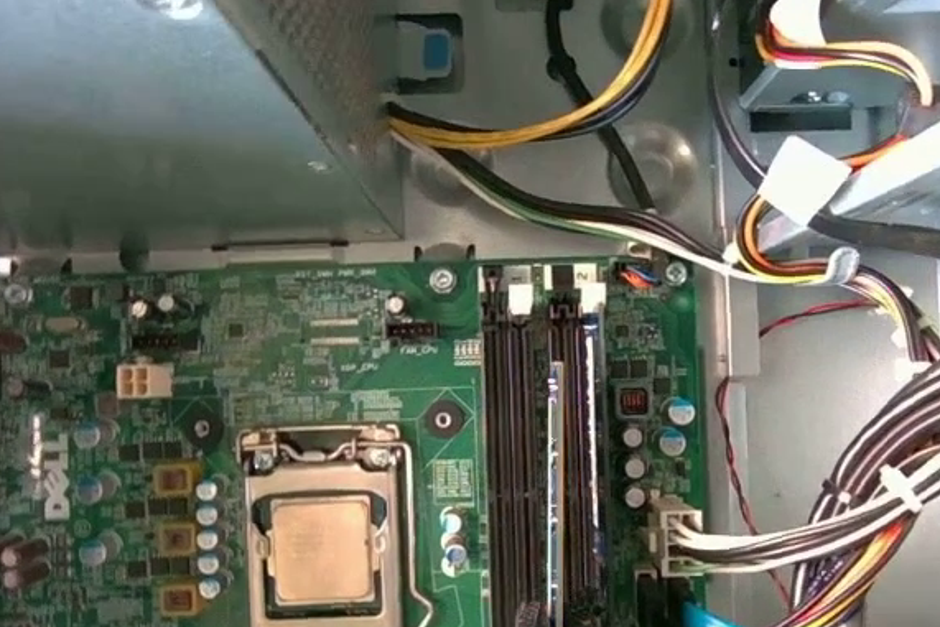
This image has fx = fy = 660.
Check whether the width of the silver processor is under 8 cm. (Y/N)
Y
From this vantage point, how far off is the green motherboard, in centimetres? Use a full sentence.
The green motherboard lies at roughly 20.6 cm from the camera.
